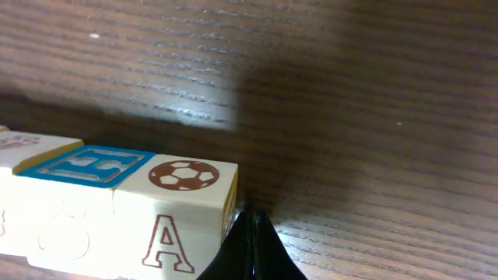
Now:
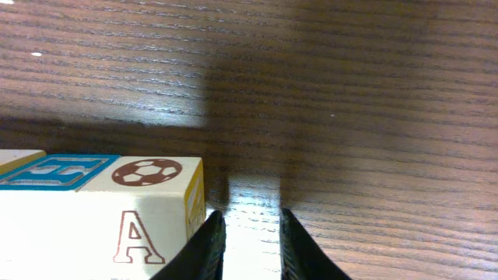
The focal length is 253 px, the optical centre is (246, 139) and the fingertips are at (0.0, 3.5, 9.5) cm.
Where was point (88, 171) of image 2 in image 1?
[124, 168]
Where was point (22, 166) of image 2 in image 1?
[62, 155]
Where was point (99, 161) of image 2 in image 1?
[135, 157]
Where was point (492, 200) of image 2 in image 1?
out of view
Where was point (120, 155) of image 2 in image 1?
[156, 152]
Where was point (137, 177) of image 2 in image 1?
[174, 180]
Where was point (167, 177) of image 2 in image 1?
[205, 184]
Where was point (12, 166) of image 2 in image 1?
[53, 155]
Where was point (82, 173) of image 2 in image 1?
[119, 169]
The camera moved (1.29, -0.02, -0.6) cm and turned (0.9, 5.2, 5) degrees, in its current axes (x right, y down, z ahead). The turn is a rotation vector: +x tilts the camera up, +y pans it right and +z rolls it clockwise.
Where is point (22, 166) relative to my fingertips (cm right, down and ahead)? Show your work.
In image 1: (62, 155)
Lens distortion: too large to triangulate
Depth by eye: about 8.2 cm
Right of the camera = (x - centre x) * depth / focal length = (22 - 246) * 8.2 / 253 = -7.3 cm
Down from the camera = (y - centre y) * depth / focal length = (166 - 139) * 8.2 / 253 = 0.9 cm
From the fingertips = (right, down, depth) - fingertips = (-7.3, 0.9, 8.2) - (0.0, 3.5, 9.5) = (-7.3, -2.6, -1.3) cm
Is that point where the fingertips would close? no
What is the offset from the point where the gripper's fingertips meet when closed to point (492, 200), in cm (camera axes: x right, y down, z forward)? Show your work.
In image 1: out of view, so can't triangulate
Depth by eye: about 10.1 cm
Right of the camera = (x - centre x) * depth / focal length = (492 - 246) * 10.1 / 253 = 9.8 cm
Down from the camera = (y - centre y) * depth / focal length = (200 - 139) * 10.1 / 253 = 2.4 cm
From the fingertips = (right, down, depth) - fingertips = (9.8, 2.4, 10.1) - (0.0, 3.5, 9.5) = (9.8, -1.1, 0.6) cm
Is that point where the fingertips would close? no
